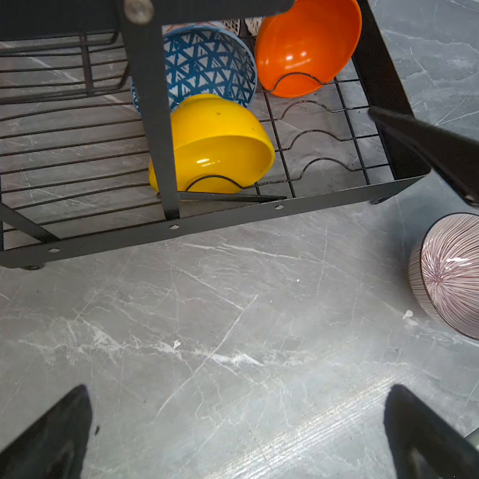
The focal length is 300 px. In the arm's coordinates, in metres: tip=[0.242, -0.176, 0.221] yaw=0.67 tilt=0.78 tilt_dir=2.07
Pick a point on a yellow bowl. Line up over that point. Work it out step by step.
Yellow bowl: pixel (228, 132)
Going straight down, the gripper lands at: (208, 354)
Error right in the image ≈ 0.004 m
Error up in the image ≈ 0.150 m
Image right, in the arm's axes = (cos(yaw), sin(yaw)) = (cos(0.67), sin(0.67)) = (0.784, 0.621)
Image up, in the arm's axes = (-sin(yaw), cos(yaw)) = (-0.621, 0.784)
Move = error right * image right + error up * image up = 0.004 * (0.784, 0.621) + 0.150 * (-0.621, 0.784) = (-0.090, 0.120) m
New position = tip + move = (0.242, -0.176) + (-0.090, 0.120) = (0.152, -0.056) m
Length of the move = sqrt((-0.090)^2 + 0.120^2) = 0.150 m
Lined up before moving (within 0.02 m)? 0.150 >= 0.02, so no
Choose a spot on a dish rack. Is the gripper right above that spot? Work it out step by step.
Dish rack: pixel (56, 145)
Going straight down, the gripper lands at: (208, 354)
Error right in the image ≈ -0.163 m
Error up in the image ≈ 0.193 m
Image right, in the arm's axes = (cos(yaw), sin(yaw)) = (cos(0.67), sin(0.67)) = (0.784, 0.621)
Image up, in the arm's axes = (-sin(yaw), cos(yaw)) = (-0.621, 0.784)
Move = error right * image right + error up * image up = -0.163 * (0.784, 0.621) + 0.193 * (-0.621, 0.784) = (-0.248, 0.050) m
New position = tip + move = (0.242, -0.176) + (-0.248, 0.050) = (-0.006, -0.126) m
Length of the move = sqrt((-0.248)^2 + 0.050^2) = 0.253 m
Lined up (within 0.02 m)? 0.253 >= 0.02, so no
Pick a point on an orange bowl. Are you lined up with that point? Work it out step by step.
Orange bowl: pixel (310, 38)
Going straight down, the gripper lands at: (208, 354)
Error right in the image ≈ 0.100 m
Error up in the image ≈ 0.308 m
Image right, in the arm's axes = (cos(yaw), sin(yaw)) = (cos(0.67), sin(0.67)) = (0.784, 0.621)
Image up, in the arm's axes = (-sin(yaw), cos(yaw)) = (-0.621, 0.784)
Move = error right * image right + error up * image up = 0.100 * (0.784, 0.621) + 0.308 * (-0.621, 0.784) = (-0.113, 0.304) m
New position = tip + move = (0.242, -0.176) + (-0.113, 0.304) = (0.129, 0.128) m
Length of the move = sqrt((-0.113)^2 + 0.304^2) = 0.324 m
Lined up (within 0.02 m)? 0.324 >= 0.02, so no
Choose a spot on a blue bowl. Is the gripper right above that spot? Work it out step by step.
Blue bowl: pixel (207, 57)
Going straight down, the gripper lands at: (208, 354)
Error right in the image ≈ -0.013 m
Error up in the image ≈ 0.225 m
Image right, in the arm's axes = (cos(yaw), sin(yaw)) = (cos(0.67), sin(0.67)) = (0.784, 0.621)
Image up, in the arm's axes = (-sin(yaw), cos(yaw)) = (-0.621, 0.784)
Move = error right * image right + error up * image up = -0.013 * (0.784, 0.621) + 0.225 * (-0.621, 0.784) = (-0.150, 0.168) m
New position = tip + move = (0.242, -0.176) + (-0.150, 0.168) = (0.092, -0.008) m
Length of the move = sqrt((-0.150)^2 + 0.168^2) = 0.225 m
Lined up (within 0.02 m)? 0.225 >= 0.02, so no
